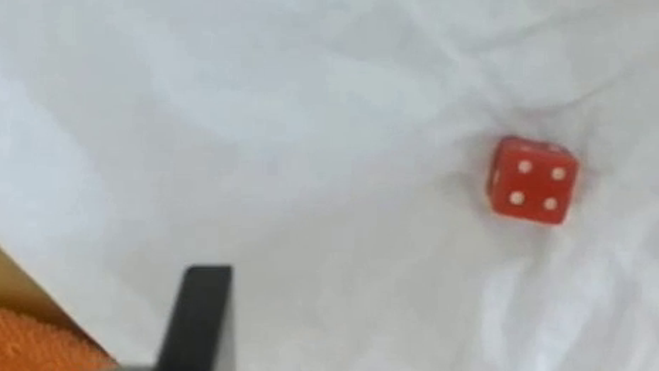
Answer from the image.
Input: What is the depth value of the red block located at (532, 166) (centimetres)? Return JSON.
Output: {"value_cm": 22.1}
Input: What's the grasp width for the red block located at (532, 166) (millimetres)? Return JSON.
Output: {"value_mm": 18}
